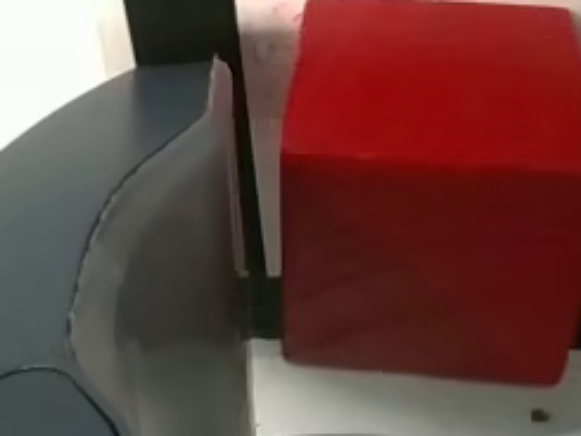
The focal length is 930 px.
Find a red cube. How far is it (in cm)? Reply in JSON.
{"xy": [447, 150], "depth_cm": 10.9}
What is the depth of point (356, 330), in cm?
12.4
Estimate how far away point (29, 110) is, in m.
0.166
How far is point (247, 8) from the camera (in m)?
0.147
